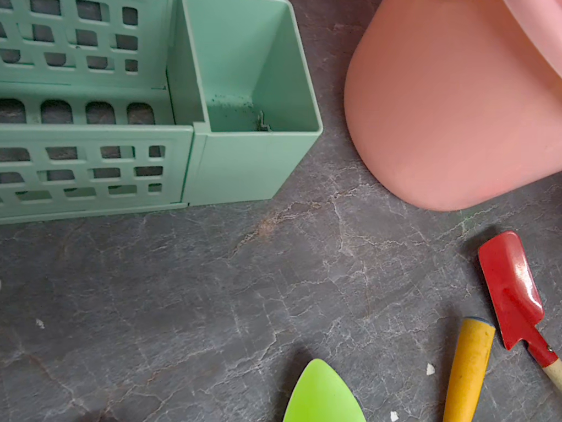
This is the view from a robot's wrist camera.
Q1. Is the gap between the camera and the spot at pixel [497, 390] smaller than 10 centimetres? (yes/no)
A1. No.

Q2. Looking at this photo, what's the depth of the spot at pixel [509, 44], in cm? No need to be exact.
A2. 17 centimetres.

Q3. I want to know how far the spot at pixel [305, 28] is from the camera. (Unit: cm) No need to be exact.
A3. 35 centimetres.

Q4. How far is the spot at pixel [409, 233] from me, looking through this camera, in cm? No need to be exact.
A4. 32 centimetres.

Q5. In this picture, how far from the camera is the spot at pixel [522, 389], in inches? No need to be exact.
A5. 12 inches.

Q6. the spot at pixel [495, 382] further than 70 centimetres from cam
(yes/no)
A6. No.

